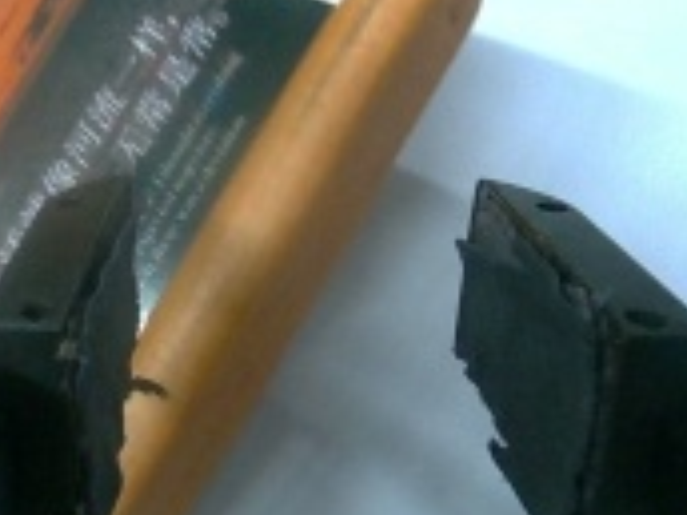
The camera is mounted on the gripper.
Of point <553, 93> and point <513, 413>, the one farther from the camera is point <553, 93>.
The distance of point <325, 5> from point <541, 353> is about 70 mm.
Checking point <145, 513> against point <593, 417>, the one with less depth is point <593, 417>.
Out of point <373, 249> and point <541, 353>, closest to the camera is point <541, 353>.
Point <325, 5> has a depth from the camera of 133 mm.
